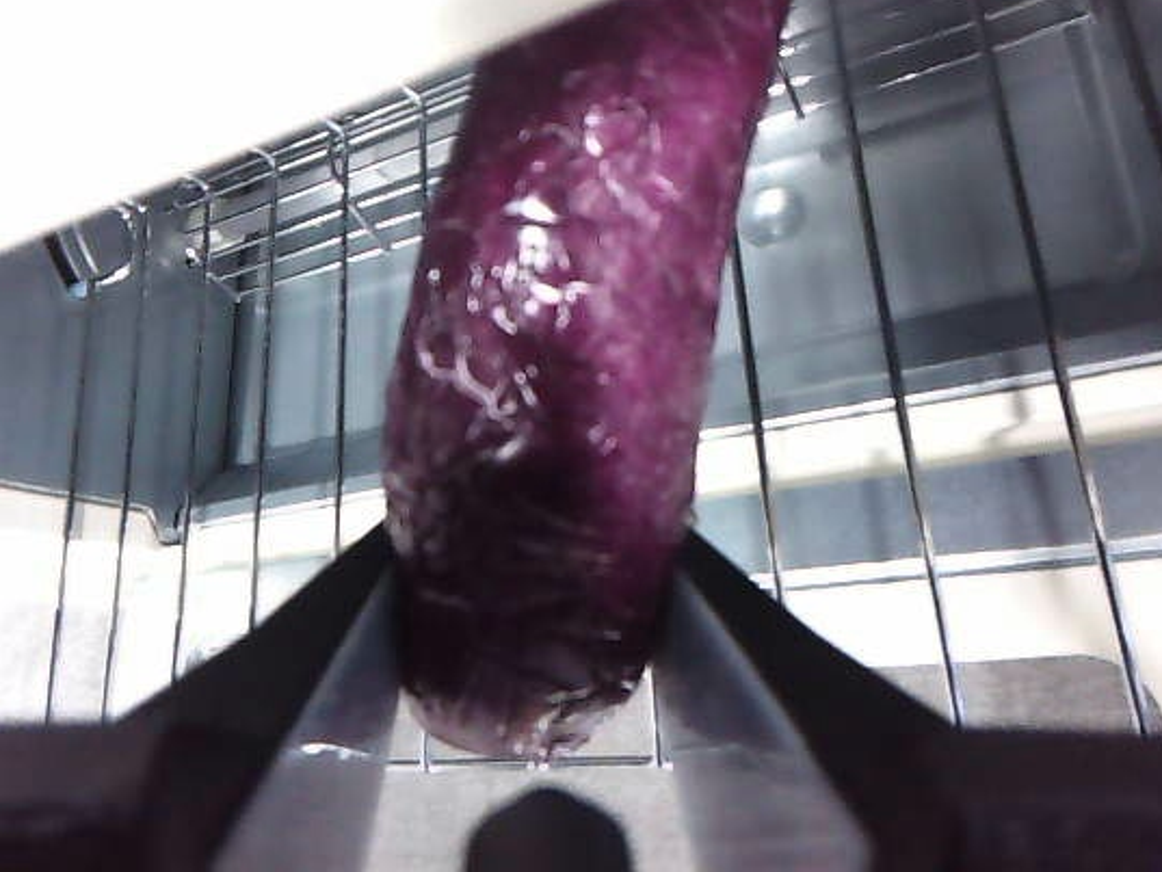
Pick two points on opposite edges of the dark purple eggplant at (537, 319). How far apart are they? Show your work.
True span: about 3.2 cm
Edge pixels: (412, 294), (711, 354)
Span in the image = sqrt((711 - 412)^2 + (354 - 294)^2) = 305 px
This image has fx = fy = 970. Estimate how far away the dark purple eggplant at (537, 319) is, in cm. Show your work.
Depth = focal length * true span / span in the image = 970 * 3.2 / 305 = 10.2 cm
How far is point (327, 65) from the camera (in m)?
0.066
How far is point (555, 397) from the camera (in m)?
0.095
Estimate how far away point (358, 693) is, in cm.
9.8
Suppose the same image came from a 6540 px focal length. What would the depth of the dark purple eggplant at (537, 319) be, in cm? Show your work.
Depth = focal length * true span / span in the image = 6540 * 3.2 / 305 = 68.6 cm
